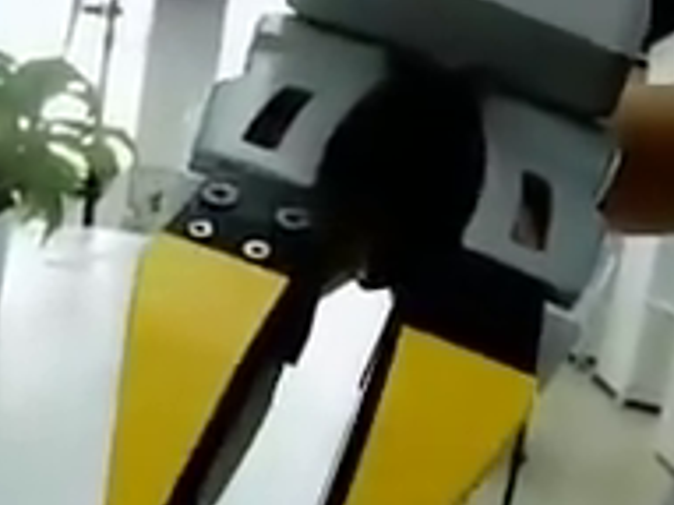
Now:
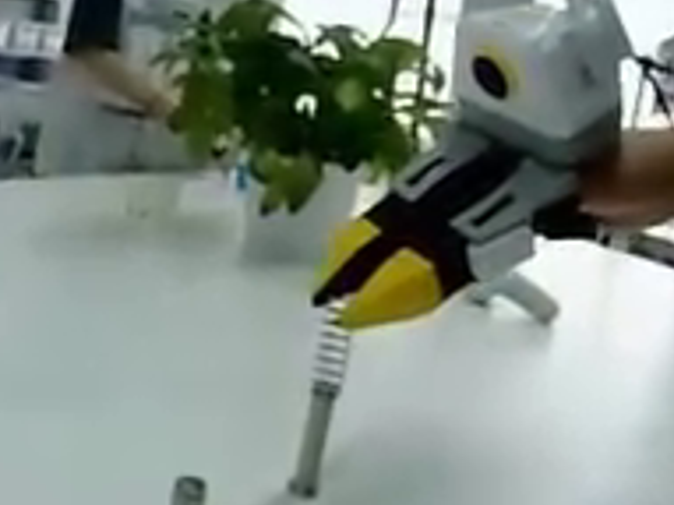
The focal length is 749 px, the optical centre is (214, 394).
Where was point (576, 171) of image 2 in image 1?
moved
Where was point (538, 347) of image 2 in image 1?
hidden
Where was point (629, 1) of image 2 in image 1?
hidden
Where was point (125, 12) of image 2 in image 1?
out of view
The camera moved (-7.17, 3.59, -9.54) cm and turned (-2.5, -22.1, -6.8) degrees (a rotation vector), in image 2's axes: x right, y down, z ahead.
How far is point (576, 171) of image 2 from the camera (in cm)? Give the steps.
Same point in image 1: it moved, so can't triangulate
Depth by eye ≈ 30.7 cm
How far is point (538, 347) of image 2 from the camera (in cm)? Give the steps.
Same point in image 1: hidden, so can't triangulate
Depth by eye ≈ 69.5 cm
